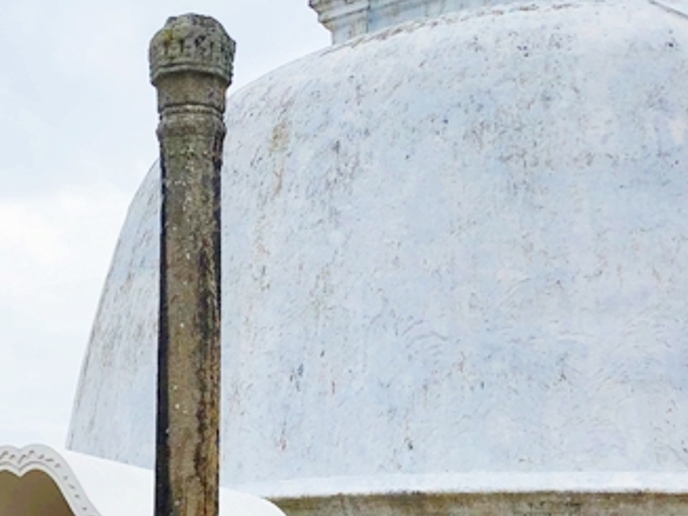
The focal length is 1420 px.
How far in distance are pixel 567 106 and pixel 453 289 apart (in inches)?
77.6

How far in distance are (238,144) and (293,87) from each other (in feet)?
2.66

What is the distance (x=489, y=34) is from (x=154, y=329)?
422cm

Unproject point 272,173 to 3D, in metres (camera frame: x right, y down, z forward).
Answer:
(-0.69, -0.81, 13.55)

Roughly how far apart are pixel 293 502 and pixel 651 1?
5908 mm

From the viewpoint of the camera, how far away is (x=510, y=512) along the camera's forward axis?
11284 millimetres

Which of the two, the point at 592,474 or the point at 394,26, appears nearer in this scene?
the point at 592,474

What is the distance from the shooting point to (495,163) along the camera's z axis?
12.5 m

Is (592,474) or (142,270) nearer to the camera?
(592,474)

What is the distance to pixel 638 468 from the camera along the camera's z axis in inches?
444

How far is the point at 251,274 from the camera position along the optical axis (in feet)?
42.7

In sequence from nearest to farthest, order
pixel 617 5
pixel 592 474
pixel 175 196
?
pixel 175 196 < pixel 592 474 < pixel 617 5

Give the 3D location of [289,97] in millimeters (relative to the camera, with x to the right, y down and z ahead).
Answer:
(-548, -1600, 14135)

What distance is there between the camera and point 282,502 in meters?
11.8

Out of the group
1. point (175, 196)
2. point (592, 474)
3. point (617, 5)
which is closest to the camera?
point (175, 196)

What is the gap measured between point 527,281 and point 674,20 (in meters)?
3.16

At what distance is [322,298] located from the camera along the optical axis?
12523 mm

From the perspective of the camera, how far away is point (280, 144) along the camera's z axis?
13710mm

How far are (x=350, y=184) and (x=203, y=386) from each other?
17.8ft

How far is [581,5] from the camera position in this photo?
13670 mm

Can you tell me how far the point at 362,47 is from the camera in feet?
46.7

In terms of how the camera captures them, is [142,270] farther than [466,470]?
Yes

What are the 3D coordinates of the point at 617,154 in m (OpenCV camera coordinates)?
(2.31, -0.88, 12.30)
